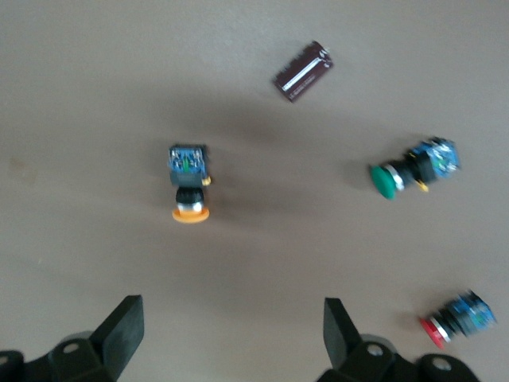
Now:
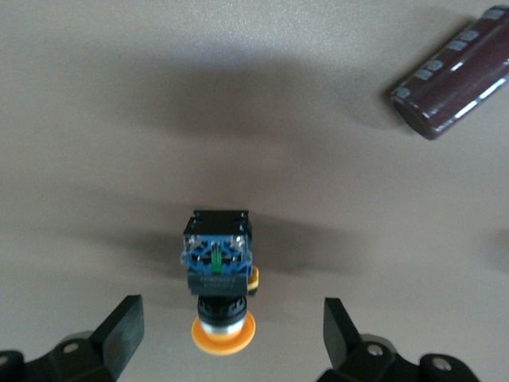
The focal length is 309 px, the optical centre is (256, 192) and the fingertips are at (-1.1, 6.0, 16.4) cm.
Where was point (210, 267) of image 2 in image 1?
[182, 169]
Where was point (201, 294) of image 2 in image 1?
[178, 186]
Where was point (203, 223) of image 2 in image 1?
[179, 146]
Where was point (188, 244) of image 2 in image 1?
[171, 155]
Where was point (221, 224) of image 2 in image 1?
[188, 145]
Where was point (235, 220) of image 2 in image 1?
[197, 146]
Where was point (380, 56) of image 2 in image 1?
[269, 62]
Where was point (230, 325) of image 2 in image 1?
[193, 205]
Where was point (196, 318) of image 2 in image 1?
[175, 207]
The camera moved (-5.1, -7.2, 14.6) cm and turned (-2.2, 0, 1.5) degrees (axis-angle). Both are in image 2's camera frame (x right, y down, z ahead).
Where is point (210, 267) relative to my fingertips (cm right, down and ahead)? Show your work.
Same point in image 1: (182, 169)
Lens distortion: small
Corrected for the turn = (182, 169) rotated by (2.2, 0, -1.5) degrees = (181, 159)
Shift in y = 159 - 267 = -108 px
Pixels from centre = 159 - 192 = -33 px
Depth = (focal length · move down - pixels from centre · move ahead) / shift = (309 · (-7.2) - (-33) · 14.6) / (-108) = (-2224.8 - (-481.8)) / (-108) = -1743 / (-108) = 16.1 cm
Right of the camera = (x - centre x) · depth / focal length = (210 - 256) · 16.1 / 309 = -2.4 cm
Down from the camera = (y - centre y) · depth / focal length = (267 - 192) · 16.1 / 309 = 3.9 cm
Offset = (right, down, depth) - fingertips = (-2.4, 3.9, 16.1) - (-1.1, 6.0, 16.4) = (-1.3, -2.1, -0.3) cm
Between the fingers? no
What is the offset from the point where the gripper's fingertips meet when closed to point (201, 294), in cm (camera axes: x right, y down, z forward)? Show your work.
Same point in image 1: (178, 186)
Lens distortion: small
Corrected for the turn = (178, 186) rotated by (2.2, 0, -1.5) degrees = (178, 176)
Shift in y = 176 - 294 = -118 px
Pixels from centre = 176 - 192 = -16 px
Depth = (focal length · move down - pixels from centre · move ahead) / shift = (309 · (-7.2) - (-16) · 14.6) / (-118) = (-2224.8 - (-233.6)) / (-118) = -1991.2 / (-118) = 16.9 cm
Right of the camera = (x - centre x) · depth / focal length = (201 - 256) · 16.9 / 309 = -3.0 cm
Down from the camera = (y - centre y) · depth / focal length = (294 - 192) · 16.9 / 309 = 5.6 cm
Offset = (right, down, depth) - fingertips = (-3.0, 5.6, 16.9) - (-1.1, 6.0, 16.4) = (-1.9, -0.4, 0.5) cm
Between the fingers? maybe
